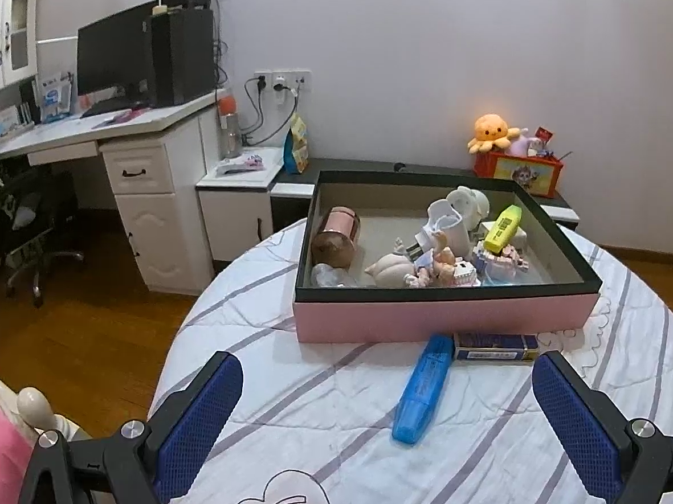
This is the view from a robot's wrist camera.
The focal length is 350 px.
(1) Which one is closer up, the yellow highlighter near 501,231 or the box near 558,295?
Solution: The box is the nearer one.
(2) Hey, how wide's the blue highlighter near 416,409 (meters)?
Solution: Just about 0.026 meters.
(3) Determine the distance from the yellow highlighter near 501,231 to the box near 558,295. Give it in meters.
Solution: 0.119 meters or so.
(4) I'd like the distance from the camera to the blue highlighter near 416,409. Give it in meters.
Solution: It's about 0.225 meters away.
